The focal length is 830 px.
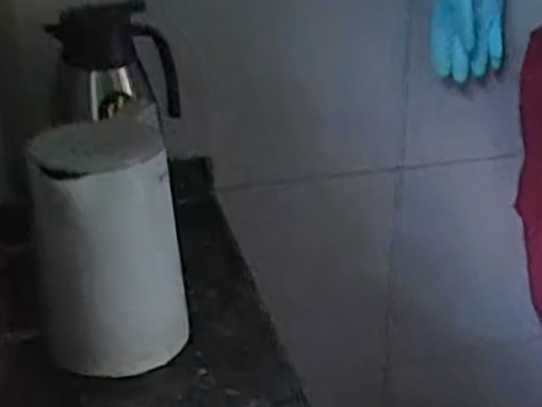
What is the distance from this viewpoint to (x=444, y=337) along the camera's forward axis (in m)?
1.552

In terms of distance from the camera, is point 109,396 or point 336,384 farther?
point 336,384

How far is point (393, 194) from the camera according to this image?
4.349 ft

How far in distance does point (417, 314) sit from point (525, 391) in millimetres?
344

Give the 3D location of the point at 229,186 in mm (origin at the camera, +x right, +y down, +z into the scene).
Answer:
(-61, -26, 1252)

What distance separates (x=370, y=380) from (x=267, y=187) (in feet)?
1.499

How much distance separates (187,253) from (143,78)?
1.249 feet

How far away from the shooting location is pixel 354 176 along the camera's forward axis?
126.7cm

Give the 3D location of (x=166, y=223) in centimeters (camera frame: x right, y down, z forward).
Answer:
(-11.4, 2.2, 93.9)

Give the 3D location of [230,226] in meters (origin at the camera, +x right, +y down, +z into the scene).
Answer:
(-0.061, 0.036, 1.285)

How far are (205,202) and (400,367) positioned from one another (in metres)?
0.531

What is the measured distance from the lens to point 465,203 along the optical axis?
1.429 m

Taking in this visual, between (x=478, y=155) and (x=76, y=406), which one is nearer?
(x=76, y=406)

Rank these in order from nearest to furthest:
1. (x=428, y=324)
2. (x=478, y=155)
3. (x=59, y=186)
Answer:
(x=59, y=186), (x=478, y=155), (x=428, y=324)

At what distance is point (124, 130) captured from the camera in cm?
85.4

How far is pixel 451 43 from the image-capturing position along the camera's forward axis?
1205mm

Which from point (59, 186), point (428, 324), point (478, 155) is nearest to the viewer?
point (59, 186)

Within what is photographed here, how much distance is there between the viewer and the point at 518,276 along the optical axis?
1.567 m

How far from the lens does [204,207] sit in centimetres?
125.7

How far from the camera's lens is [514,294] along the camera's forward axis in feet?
5.191

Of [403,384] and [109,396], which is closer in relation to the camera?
[109,396]

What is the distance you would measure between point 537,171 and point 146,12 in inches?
28.77

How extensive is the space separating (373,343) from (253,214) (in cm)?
36.5
